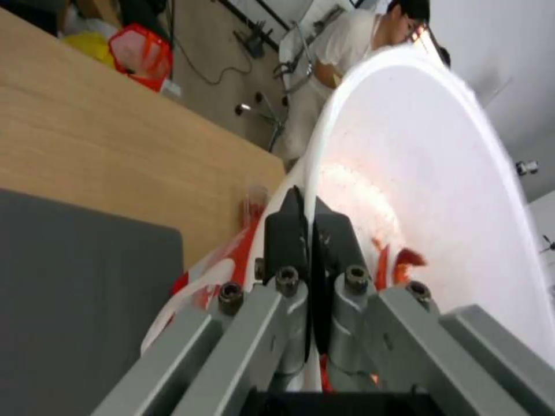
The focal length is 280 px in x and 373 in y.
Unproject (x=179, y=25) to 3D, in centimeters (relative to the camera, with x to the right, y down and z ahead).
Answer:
(-73.1, -104.9, 215.0)

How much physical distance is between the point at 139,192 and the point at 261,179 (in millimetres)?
348

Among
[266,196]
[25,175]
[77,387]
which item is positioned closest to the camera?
[77,387]

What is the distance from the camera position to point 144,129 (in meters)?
0.563

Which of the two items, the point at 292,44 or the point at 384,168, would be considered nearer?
the point at 384,168

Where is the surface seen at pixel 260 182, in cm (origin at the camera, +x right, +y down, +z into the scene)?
(-4.1, -5.5, 77.6)

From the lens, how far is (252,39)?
110.01 inches

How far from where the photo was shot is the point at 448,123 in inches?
8.01

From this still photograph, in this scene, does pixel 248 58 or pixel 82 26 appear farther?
pixel 248 58

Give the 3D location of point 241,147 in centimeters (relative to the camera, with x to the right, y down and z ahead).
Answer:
(-9.3, -12.6, 77.1)

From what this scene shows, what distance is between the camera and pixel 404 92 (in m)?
0.191

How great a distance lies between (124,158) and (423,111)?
48.8 cm

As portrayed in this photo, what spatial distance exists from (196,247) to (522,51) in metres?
4.345

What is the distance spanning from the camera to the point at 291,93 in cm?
203.3

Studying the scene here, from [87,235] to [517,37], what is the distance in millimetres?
4383

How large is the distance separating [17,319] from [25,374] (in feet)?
0.151

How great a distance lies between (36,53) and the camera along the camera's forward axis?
1.519 ft

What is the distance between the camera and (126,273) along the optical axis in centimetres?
41.4

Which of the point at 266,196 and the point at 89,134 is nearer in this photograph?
the point at 89,134

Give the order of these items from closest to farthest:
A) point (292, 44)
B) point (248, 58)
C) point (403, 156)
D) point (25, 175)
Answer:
point (403, 156), point (25, 175), point (292, 44), point (248, 58)

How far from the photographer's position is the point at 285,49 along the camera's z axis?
2.185 meters

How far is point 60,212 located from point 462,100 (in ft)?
1.544

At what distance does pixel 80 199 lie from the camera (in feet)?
1.406
